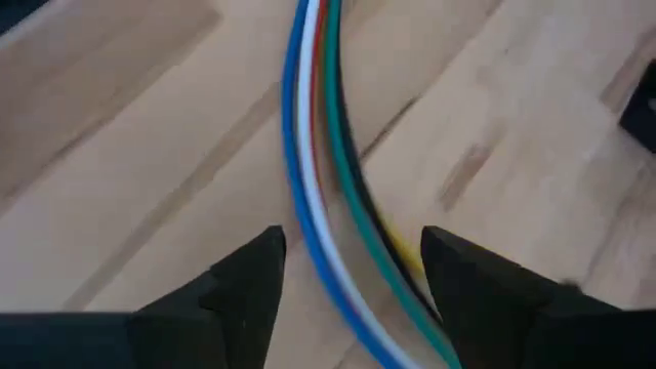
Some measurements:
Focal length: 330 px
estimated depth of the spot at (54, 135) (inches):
5.1
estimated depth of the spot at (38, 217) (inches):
4.9
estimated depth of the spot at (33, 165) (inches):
5.0
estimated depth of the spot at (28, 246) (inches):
4.8
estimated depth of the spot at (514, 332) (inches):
2.5
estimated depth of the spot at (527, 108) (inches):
7.0
